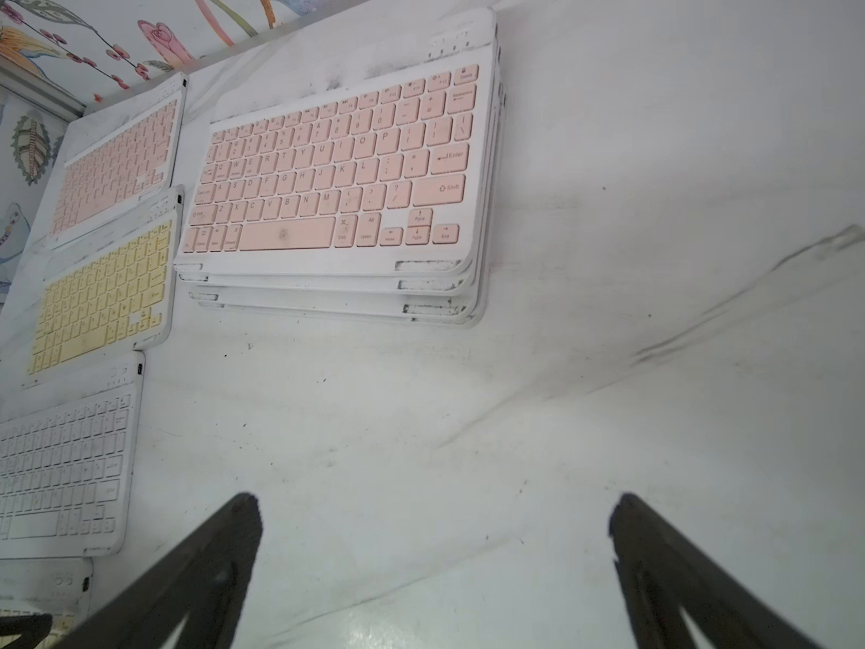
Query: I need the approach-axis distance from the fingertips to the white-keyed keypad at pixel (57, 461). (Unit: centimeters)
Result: 17.9
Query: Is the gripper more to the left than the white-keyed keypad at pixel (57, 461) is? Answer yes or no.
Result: No.
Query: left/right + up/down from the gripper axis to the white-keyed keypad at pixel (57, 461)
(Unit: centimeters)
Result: 35.3 left and 18.0 down
